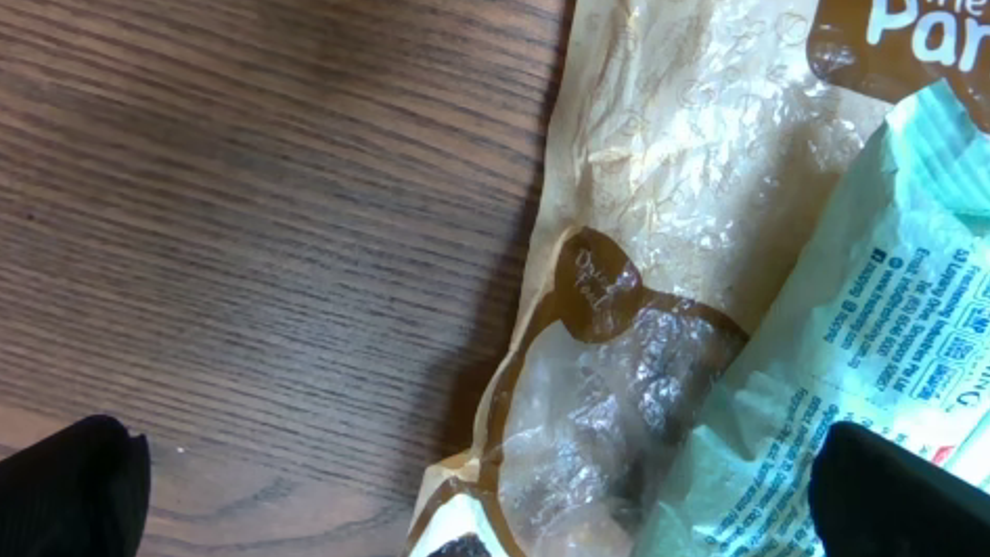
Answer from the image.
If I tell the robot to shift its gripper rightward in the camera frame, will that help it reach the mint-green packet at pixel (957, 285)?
Yes
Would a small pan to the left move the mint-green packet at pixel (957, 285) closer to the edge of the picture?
Yes
